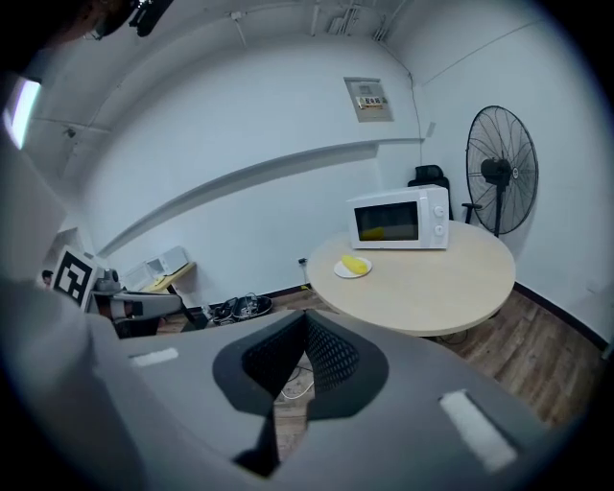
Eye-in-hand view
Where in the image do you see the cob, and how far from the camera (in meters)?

column 354, row 265, 0.53 metres

